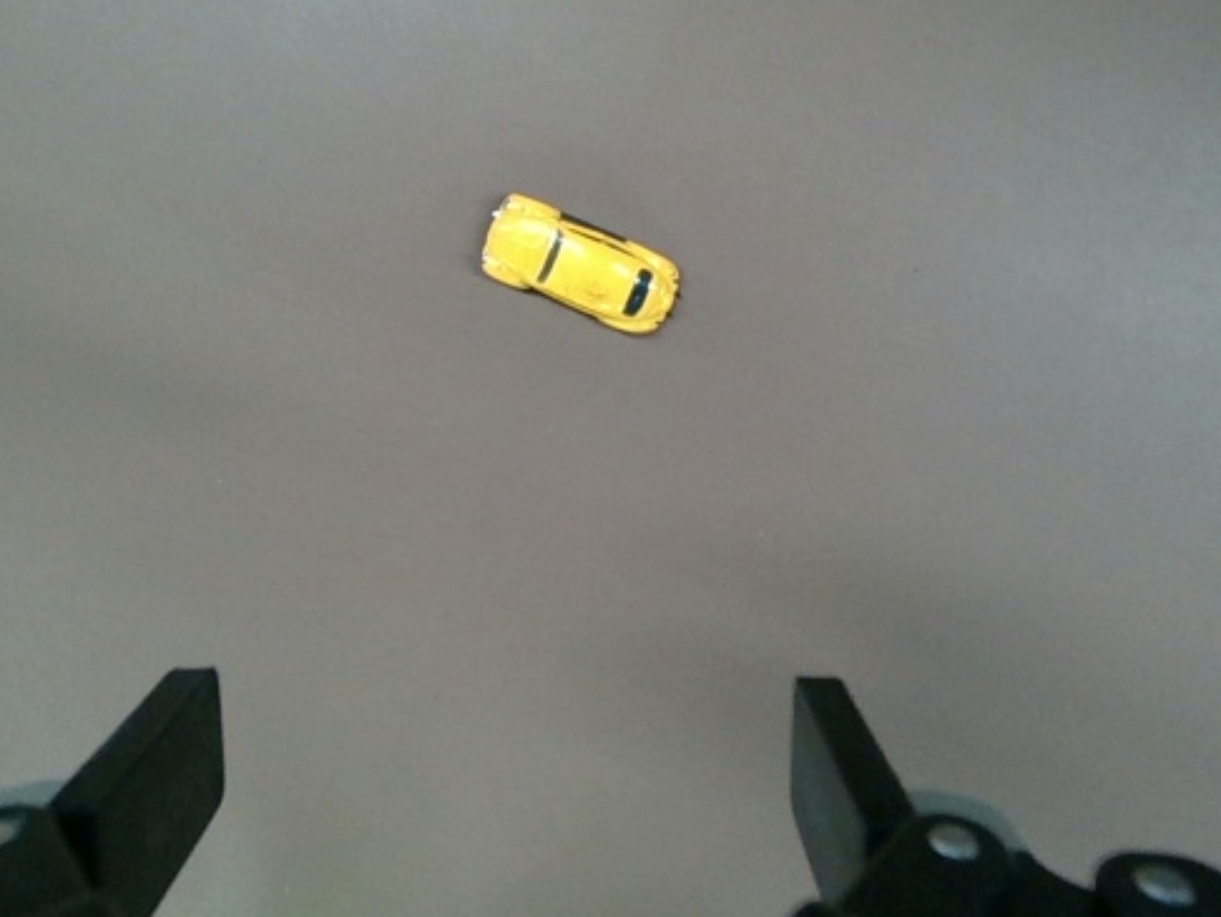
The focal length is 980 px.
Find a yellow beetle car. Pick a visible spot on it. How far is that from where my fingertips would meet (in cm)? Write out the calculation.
Where the fingertips would meet: pixel (515, 697), depth ≈ 16.4 cm
Yellow beetle car: pixel (541, 249), depth ≈ 50.9 cm
Ahead = object depth - fingertip depth = 50.9 - 16.4 = 34.5 cm
Right of the fingertips ≈ -0.9 cm
Down from the fingertips ≈ -10.8 cm
Distance = √(ahead² + right² + down²) = √(34.5² + (-0.9)² + (-10.8)²) = 36.2 cm
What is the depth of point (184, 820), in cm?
13.6
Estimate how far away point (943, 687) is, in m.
0.55
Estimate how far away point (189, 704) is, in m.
0.14
